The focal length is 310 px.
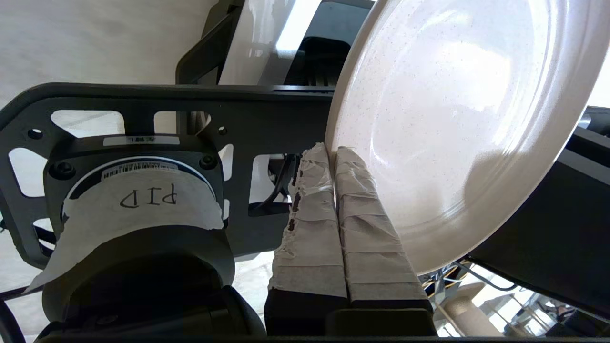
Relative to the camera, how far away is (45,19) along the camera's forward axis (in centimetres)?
49.8

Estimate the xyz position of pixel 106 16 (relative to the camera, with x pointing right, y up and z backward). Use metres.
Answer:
(-0.344, 0.272, -0.531)

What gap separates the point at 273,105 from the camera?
22.3 cm

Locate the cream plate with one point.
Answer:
[457, 118]

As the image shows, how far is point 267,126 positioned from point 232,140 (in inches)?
1.07

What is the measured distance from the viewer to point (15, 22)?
1.596 feet

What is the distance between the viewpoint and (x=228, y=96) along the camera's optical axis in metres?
0.20

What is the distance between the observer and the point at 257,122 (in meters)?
0.22

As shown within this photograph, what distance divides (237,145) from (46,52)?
0.52 m

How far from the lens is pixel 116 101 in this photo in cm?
17.8

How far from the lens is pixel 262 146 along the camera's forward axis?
23.8 centimetres

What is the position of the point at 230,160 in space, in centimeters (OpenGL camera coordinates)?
(-5.6, 1.1, -23.2)

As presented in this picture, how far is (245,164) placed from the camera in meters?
0.24
